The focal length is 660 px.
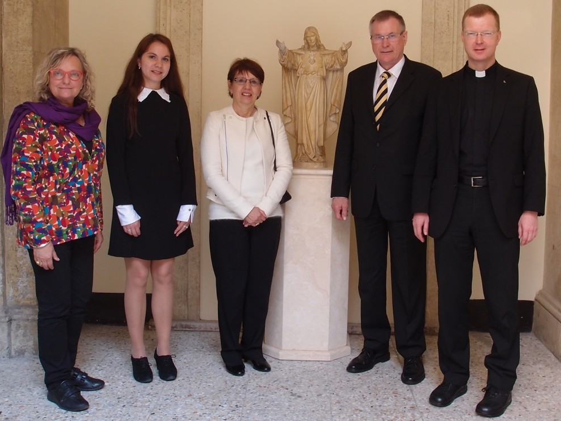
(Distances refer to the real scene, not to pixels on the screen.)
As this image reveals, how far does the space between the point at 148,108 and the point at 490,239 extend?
187 centimetres

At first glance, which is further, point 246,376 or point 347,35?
point 347,35

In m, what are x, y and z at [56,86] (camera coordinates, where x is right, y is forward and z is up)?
(-1.08, 3.21, 0.60)

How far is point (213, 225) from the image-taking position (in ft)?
12.3

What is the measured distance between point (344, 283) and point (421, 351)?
64 cm

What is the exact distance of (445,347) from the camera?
136 inches

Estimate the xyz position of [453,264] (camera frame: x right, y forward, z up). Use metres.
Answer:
(0.88, 3.36, -0.28)

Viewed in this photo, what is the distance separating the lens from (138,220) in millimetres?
3483

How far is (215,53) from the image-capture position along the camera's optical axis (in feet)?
15.3

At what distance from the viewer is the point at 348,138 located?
12.5ft

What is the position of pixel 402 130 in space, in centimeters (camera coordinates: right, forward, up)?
(66, 359, 43)

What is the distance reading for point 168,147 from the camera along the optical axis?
3.54 meters

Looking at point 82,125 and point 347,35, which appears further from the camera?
point 347,35

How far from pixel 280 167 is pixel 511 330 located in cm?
150

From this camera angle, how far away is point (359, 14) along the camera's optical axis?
4.61m

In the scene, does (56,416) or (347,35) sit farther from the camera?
(347,35)

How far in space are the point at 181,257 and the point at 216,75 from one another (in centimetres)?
131

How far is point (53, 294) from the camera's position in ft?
10.6

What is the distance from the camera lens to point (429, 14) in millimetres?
4526

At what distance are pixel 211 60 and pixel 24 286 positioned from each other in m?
1.96

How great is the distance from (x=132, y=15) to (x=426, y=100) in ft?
7.52
